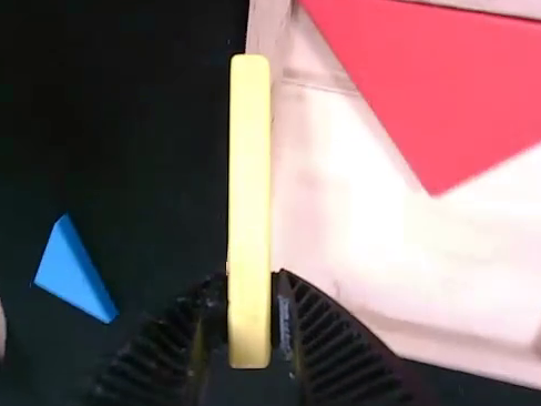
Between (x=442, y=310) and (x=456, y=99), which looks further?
(x=442, y=310)

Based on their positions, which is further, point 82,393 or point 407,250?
point 407,250

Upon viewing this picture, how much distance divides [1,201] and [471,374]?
0.611 feet

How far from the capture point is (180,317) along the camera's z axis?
0.368ft

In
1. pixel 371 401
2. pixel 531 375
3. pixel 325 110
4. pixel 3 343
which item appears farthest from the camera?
pixel 3 343

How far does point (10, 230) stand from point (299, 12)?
13.6 centimetres

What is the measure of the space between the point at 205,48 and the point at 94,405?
0.337 ft

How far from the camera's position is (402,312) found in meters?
0.17

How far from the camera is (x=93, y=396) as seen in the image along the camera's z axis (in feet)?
0.29

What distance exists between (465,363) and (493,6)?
119 mm

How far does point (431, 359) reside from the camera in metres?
0.18

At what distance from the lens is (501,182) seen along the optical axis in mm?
149

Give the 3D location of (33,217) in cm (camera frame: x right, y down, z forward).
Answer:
(-8.8, 0.6, 19.0)

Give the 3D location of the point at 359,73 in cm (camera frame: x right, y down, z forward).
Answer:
(2.5, -3.6, 13.9)

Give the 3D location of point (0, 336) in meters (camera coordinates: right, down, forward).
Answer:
(-0.123, 0.061, 0.232)

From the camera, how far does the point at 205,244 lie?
0.18m

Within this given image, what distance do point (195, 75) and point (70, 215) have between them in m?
0.07

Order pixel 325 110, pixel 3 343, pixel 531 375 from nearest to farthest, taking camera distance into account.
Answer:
1. pixel 325 110
2. pixel 531 375
3. pixel 3 343

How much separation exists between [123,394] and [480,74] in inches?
4.58

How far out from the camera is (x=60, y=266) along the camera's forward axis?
0.19 meters

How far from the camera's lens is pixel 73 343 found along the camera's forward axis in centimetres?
21.6

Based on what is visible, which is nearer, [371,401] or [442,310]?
[371,401]

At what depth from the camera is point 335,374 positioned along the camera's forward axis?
0.09 meters
